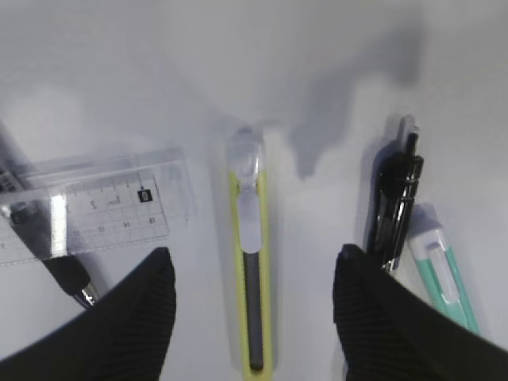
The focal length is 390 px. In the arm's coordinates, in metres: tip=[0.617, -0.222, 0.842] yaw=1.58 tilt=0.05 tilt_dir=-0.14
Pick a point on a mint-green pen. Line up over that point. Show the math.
Mint-green pen: pixel (432, 253)
Spot straight below the gripper: (250, 202)
Gap right in the image ≈ 0.075 m
Gap up in the image ≈ -0.022 m
Image right, in the arm's axes = (cos(yaw), sin(yaw)) = (cos(1.58), sin(1.58)) = (-0.009, 1.000)
Image up, in the arm's axes = (-sin(yaw), cos(yaw)) = (-1.000, -0.009)
Move = gap right · image right + gap up · image up = 0.075 · (-0.009, 1.000) + (-0.022) · (-1.000, -0.009) = (0.021, 0.075) m
Target = tip + move = (0.617, -0.222) + (0.021, 0.075) = (0.638, -0.147) m
Distance to move = √(0.021² + 0.075²) = 0.078 m
Already lined up (within 0.02 m)? 0.078 ≥ 0.02, so no
